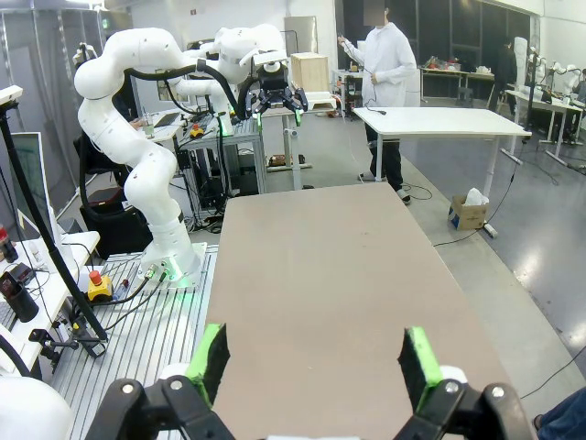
| measured depth of the point at (x=457, y=256) | 1.88m |
| the point at (x=507, y=326) behind the point at (x=347, y=412) (depth) | 0.88m |
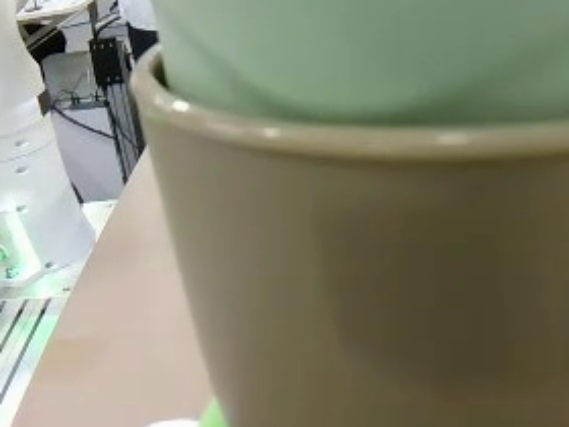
| measured depth of the point at (x=313, y=13) | 0.07m |
| the point at (x=78, y=208) behind the point at (x=354, y=405) (depth) | 0.87m |
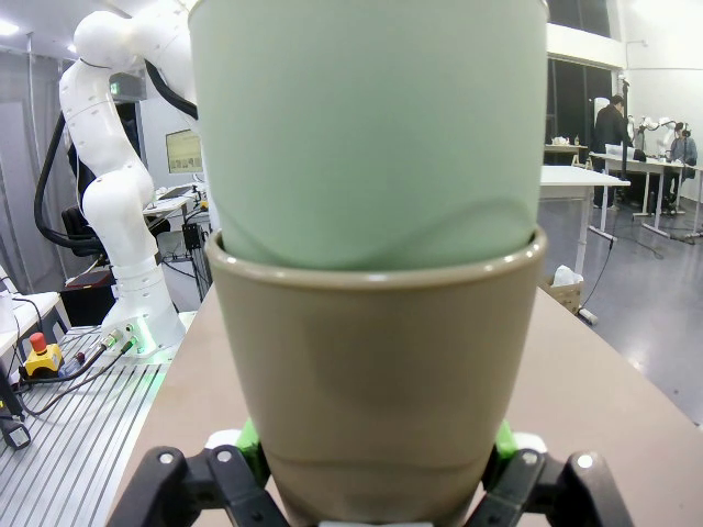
| measured depth of the point at (x=547, y=446) | 0.29m |
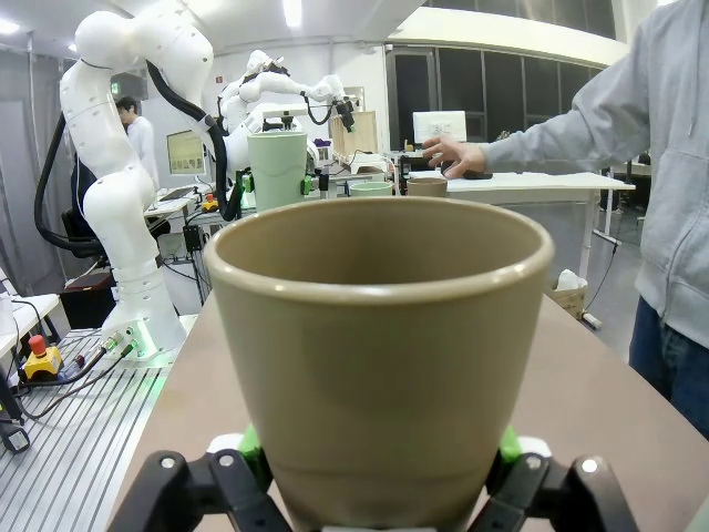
| measured depth of the point at (x=59, y=188) | 3.13m |
